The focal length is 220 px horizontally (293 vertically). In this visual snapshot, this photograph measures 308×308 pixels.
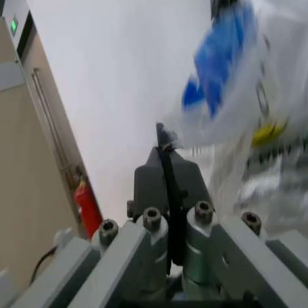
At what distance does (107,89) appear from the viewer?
0.77m

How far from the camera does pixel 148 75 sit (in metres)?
0.65

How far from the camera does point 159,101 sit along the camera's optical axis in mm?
653

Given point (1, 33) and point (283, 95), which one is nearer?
point (283, 95)

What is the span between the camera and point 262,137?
444 millimetres

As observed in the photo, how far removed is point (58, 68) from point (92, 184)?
1.354 ft

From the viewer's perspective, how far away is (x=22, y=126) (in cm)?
195.1

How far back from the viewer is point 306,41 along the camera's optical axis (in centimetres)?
38.1

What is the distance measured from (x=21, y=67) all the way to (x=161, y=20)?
1.98m

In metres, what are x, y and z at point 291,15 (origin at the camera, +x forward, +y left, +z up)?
(0.390, -0.239, 0.181)

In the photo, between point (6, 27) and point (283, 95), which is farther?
point (6, 27)

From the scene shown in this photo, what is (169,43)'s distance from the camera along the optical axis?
587 millimetres

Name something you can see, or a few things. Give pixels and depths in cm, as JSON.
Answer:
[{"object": "red fire extinguisher", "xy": [88, 211], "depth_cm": 102.6}]

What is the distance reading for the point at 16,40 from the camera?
3.13 meters

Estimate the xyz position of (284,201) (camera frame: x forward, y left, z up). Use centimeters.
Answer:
(44.2, -25.8, -7.1)

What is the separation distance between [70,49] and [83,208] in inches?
21.53

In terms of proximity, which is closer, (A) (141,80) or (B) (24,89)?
(A) (141,80)

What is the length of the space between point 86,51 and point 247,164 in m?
0.63
